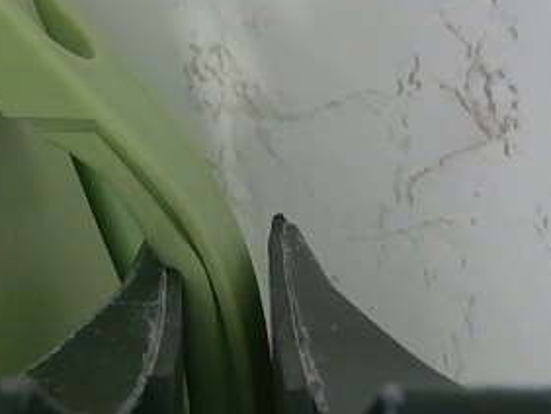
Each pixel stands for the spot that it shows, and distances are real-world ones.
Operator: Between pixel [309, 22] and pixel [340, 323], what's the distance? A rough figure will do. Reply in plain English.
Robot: Going straight from pixel [309, 22] to pixel [340, 323] covers 100mm.
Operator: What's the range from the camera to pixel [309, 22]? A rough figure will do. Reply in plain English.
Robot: In this image, the depth of pixel [309, 22] is roughly 178mm.
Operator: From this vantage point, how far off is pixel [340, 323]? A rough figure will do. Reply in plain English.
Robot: In this image, the depth of pixel [340, 323] is roughly 97mm.
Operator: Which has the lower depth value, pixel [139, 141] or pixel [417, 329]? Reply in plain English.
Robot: Checking pixel [139, 141] against pixel [417, 329], the one with less depth is pixel [139, 141].
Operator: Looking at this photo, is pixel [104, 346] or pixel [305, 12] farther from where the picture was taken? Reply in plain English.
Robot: Comparing pixel [305, 12] and pixel [104, 346], the more distant object is pixel [305, 12].
